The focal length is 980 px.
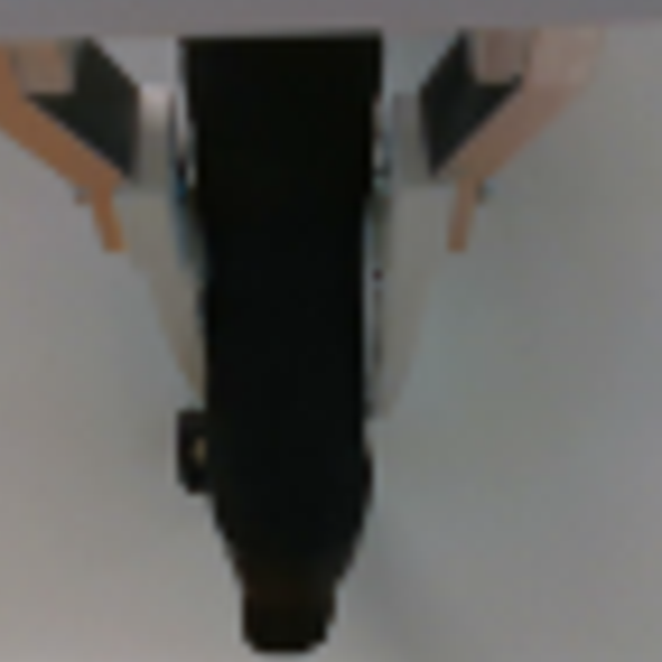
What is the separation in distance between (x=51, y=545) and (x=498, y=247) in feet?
0.722

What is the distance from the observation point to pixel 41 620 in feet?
1.391

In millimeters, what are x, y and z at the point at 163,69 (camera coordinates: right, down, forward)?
(-56, -87, 330)

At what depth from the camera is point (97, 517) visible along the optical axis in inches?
15.89

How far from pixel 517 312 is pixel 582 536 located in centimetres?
11.5

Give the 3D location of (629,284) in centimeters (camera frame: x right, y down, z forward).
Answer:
(11.6, -1.8, 38.5)

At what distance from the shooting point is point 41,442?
15.27 inches

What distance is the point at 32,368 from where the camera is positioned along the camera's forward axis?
374 mm

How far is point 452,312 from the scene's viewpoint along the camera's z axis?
38.1cm

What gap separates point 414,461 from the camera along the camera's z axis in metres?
0.407

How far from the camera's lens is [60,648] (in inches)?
16.98

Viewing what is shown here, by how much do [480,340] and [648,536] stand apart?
12.9 centimetres

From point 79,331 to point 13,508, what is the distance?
87mm

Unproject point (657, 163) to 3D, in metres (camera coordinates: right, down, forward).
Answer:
(0.120, -0.062, 0.366)

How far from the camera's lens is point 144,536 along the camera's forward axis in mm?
408

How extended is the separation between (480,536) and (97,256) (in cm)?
20.3

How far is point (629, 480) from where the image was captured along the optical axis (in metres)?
0.423

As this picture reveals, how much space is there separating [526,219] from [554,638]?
0.207 metres
